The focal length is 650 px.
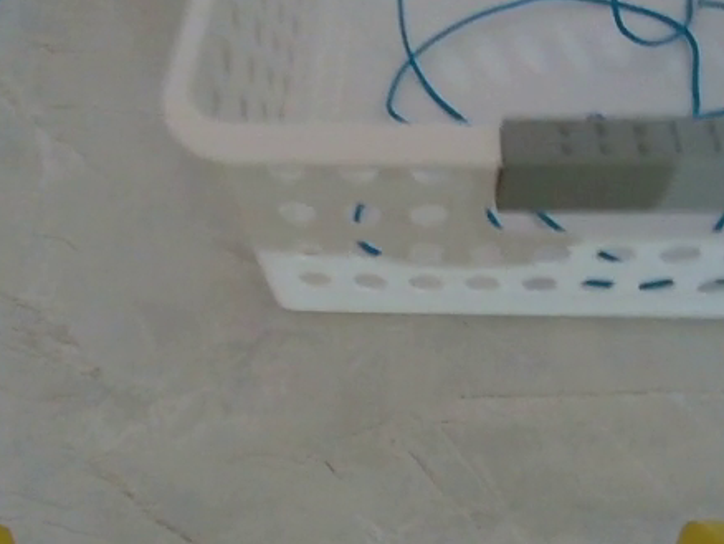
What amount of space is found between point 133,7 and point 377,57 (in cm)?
11.7

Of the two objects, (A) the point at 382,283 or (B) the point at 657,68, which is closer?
(A) the point at 382,283

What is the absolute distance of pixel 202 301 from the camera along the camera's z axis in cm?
20.0

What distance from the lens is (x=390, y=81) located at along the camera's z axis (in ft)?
0.802

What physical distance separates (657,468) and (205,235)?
0.150 meters

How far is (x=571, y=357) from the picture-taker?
0.182 metres

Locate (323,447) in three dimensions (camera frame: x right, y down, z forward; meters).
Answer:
(-0.011, 0.047, 0.172)

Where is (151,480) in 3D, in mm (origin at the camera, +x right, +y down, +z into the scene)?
(-57, 56, 169)

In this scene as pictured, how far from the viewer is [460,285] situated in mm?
170

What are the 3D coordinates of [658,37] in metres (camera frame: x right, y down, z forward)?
(0.109, -0.086, 0.247)

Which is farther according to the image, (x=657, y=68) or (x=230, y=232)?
(x=657, y=68)

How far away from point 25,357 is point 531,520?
0.153 metres

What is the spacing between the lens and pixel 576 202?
12.0 cm

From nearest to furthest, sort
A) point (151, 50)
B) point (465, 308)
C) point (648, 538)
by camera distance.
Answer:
point (648, 538) < point (465, 308) < point (151, 50)

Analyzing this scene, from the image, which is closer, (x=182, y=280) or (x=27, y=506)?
(x=27, y=506)

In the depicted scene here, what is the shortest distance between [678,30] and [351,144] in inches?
7.35

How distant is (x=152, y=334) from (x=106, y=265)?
0.033m

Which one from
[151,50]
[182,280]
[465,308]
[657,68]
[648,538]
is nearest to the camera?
[648,538]

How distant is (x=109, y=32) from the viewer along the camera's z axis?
27.8cm

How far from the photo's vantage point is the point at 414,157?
0.386 feet

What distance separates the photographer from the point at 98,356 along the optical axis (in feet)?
0.628

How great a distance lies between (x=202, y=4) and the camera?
14.4cm

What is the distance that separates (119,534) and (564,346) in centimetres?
13.1
